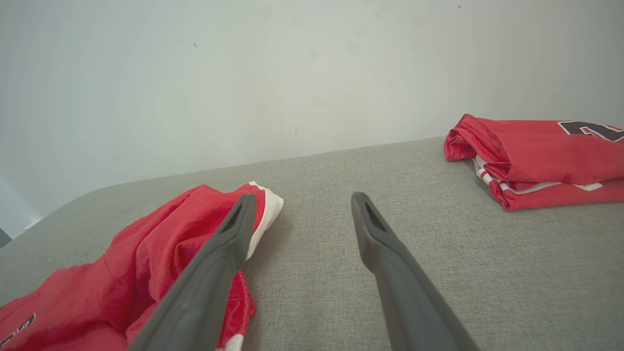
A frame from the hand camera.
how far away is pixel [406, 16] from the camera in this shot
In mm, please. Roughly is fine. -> 478 mm.
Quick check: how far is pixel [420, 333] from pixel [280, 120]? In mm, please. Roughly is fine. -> 610 mm.
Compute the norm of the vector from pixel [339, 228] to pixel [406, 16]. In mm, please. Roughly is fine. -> 488 mm.
